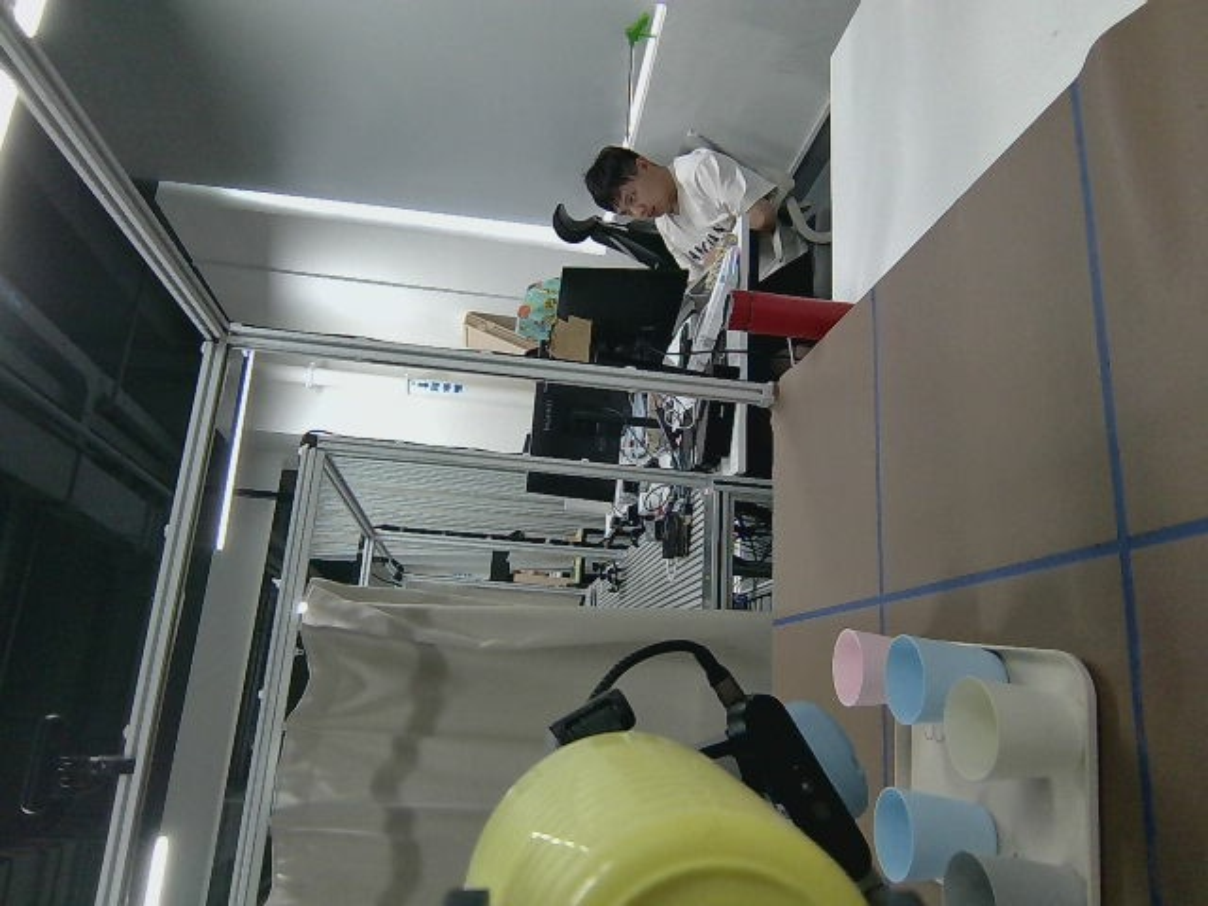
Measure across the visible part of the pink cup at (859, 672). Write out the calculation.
Actual span: about 7.0 cm
Opposite edges: (857, 704), (863, 632)
Apparent span = sqrt((863 - 857)^2 + (704 - 632)^2) = 72 px
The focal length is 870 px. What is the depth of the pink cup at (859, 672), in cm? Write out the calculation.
Depth = focal length * actual span / apparent span = 870 * 7.0 / 72 = 84.6 cm
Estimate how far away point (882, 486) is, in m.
1.043
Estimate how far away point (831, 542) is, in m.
1.188
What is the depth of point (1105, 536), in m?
0.652
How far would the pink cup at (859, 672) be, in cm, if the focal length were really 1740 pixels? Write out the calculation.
Depth = focal length * actual span / apparent span = 1740 * 7.0 / 72 = 169.2 cm
